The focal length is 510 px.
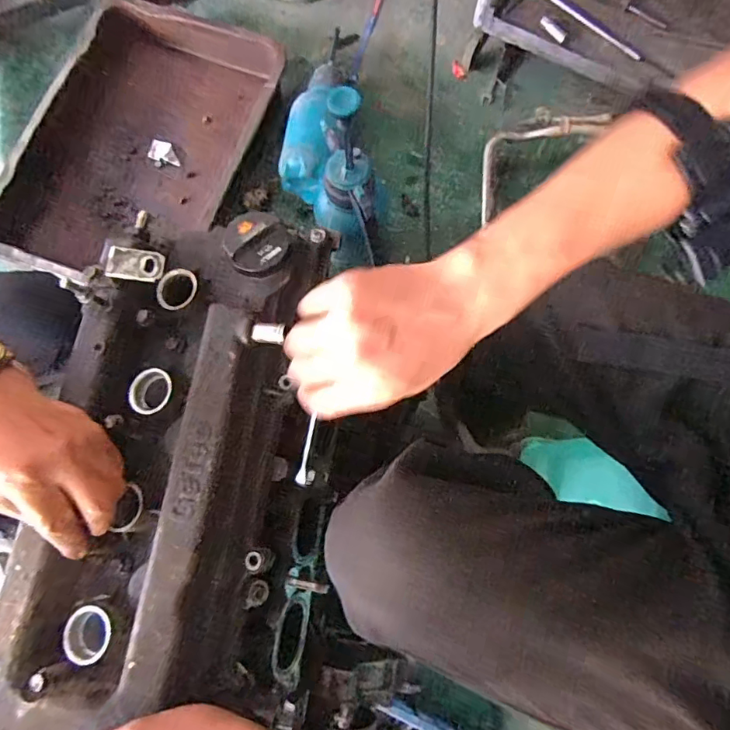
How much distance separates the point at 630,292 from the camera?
47.6 centimetres

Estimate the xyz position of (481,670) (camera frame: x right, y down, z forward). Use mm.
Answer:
(70, 184, 305)

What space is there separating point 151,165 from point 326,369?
1029 mm

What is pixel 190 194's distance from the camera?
3.601ft

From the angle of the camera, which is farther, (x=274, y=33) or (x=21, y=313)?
(x=274, y=33)

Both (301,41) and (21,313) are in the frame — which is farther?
(301,41)

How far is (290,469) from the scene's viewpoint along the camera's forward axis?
1.397ft

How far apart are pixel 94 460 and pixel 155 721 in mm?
167

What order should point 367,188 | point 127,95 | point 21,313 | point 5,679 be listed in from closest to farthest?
point 5,679
point 21,313
point 367,188
point 127,95

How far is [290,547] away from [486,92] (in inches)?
44.68

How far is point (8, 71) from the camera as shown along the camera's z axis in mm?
1163

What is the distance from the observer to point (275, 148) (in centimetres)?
111.3

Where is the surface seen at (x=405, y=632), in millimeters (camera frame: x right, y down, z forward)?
(25, 164, 310)

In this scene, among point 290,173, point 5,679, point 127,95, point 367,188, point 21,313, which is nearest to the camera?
point 5,679

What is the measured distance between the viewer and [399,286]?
28.4 centimetres

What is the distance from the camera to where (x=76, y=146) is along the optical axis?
106.9 centimetres

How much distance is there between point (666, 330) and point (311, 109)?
0.836 metres

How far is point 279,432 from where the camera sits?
0.419 meters

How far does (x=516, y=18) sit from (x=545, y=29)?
0.071m

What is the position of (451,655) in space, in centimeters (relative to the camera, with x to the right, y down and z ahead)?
(5.3, 17.6, 30.7)

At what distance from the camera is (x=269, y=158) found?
3.623ft

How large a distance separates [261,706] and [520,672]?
204mm

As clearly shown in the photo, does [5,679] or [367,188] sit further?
[367,188]
